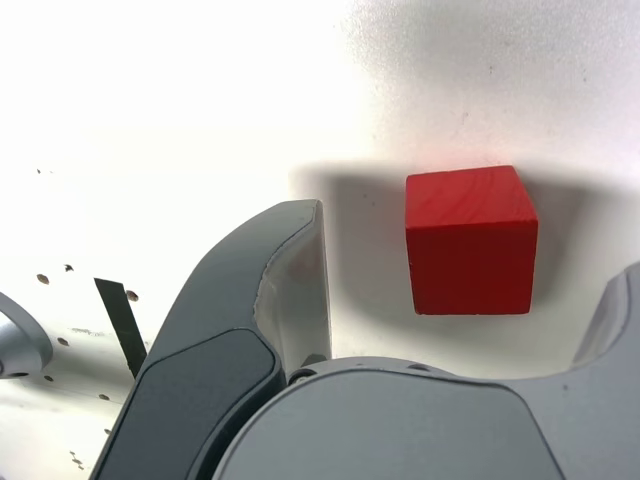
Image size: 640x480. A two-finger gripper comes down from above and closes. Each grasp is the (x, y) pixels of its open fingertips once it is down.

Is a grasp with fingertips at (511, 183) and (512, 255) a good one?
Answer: No

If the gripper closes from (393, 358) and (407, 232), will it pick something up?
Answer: No

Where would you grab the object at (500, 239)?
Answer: [[382, 228], [550, 221]]

